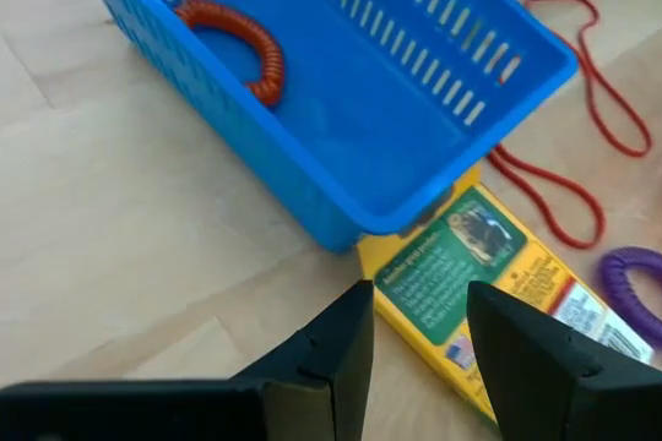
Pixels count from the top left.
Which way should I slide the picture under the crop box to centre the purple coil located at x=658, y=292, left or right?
left
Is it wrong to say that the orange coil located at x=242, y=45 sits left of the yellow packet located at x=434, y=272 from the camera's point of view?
no
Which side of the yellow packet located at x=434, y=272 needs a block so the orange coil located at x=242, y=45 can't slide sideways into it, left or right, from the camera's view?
left
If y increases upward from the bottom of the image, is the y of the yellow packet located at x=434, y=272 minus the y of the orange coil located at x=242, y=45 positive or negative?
negative
